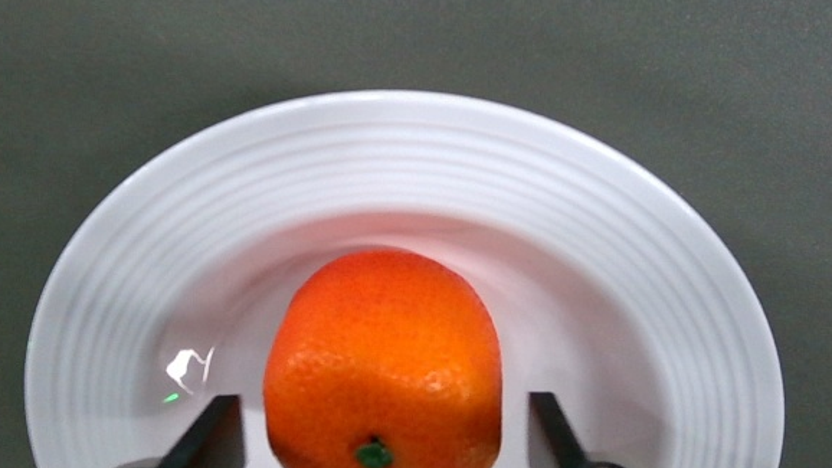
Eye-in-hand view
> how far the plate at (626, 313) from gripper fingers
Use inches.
Roughly 3.1 inches.
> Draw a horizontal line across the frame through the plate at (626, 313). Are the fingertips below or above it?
Below.
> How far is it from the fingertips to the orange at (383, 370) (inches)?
Roughly 1.8 inches.
